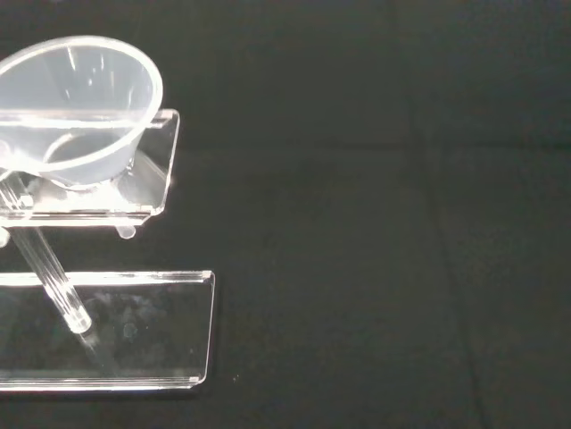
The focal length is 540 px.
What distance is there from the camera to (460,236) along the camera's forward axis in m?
0.49

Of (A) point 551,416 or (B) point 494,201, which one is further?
(B) point 494,201

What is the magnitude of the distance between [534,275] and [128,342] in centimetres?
33.4

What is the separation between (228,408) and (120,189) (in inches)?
7.59

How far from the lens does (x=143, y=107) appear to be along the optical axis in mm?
270

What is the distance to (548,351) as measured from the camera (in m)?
0.42

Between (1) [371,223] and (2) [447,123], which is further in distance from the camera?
(2) [447,123]

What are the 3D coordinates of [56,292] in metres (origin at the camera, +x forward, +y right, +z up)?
(0.380, -0.160, -0.053)

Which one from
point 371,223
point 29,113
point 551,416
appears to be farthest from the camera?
point 371,223

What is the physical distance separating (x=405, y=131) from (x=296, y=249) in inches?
7.61

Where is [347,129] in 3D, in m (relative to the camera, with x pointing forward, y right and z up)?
(0.578, 0.063, 0.092)

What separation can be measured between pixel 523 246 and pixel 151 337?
1.060 ft

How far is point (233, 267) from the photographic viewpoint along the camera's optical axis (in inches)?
18.24

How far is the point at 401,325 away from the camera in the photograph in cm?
42.9

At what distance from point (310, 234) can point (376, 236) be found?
5.9 centimetres

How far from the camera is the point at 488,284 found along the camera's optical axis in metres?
0.45

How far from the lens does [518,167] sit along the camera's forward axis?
54.2 cm

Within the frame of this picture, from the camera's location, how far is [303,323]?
1.409 feet

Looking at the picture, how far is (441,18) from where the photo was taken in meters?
0.71

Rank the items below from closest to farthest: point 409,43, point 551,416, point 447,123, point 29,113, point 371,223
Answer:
point 29,113, point 551,416, point 371,223, point 447,123, point 409,43

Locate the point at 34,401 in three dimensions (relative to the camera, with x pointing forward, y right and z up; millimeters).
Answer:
(389, -180, -132)

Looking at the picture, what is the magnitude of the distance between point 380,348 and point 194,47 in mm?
438
